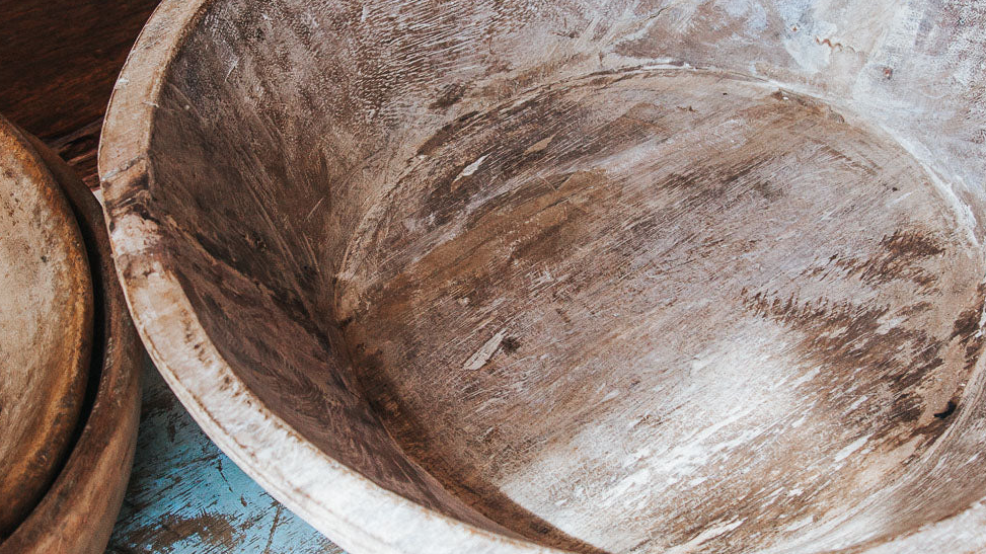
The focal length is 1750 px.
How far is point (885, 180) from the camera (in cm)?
71.4
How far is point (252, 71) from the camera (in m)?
0.690
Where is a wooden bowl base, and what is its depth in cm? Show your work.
Pixel: (688, 329)
Edges: (338, 295), (985, 334)
Size in pixels = √((985 - 338)² + (334 - 295)²) = 648 px
True size ≈ 25.2 cm
Distance from the camera = focal length × true size / size in pixels = 1750 × 25.2 / 648 = 68.1 cm
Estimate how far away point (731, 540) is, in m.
0.626
